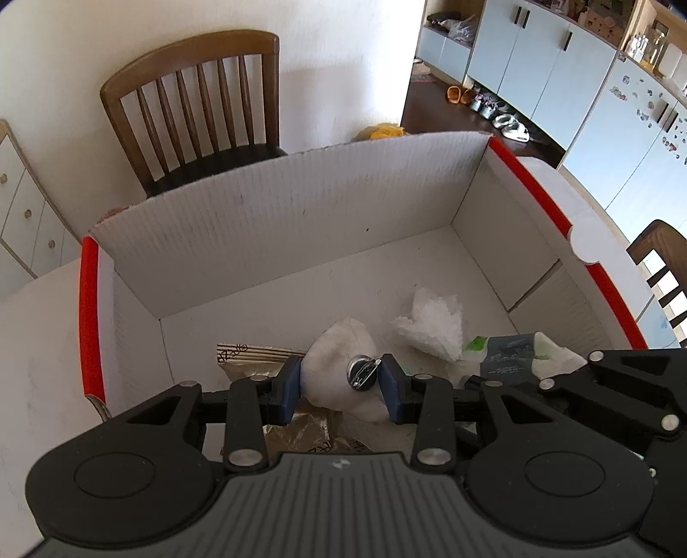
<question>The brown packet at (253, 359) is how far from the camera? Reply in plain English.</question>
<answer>It's about 186 mm away.</answer>
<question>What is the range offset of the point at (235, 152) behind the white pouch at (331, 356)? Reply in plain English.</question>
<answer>The point at (235, 152) is 687 mm farther back.</answer>
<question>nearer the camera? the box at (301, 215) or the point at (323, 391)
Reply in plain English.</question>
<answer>The point at (323, 391), it seems.</answer>
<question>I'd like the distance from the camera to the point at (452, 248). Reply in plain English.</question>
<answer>The depth is 282 mm.</answer>
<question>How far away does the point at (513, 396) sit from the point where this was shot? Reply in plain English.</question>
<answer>About 81 mm from the camera.</answer>
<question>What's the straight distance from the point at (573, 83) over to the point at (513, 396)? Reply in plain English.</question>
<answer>approx 2132 mm</answer>
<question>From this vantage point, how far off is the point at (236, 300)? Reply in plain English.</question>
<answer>Around 243 mm.</answer>
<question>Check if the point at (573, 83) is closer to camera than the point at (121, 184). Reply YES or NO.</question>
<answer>NO.</answer>
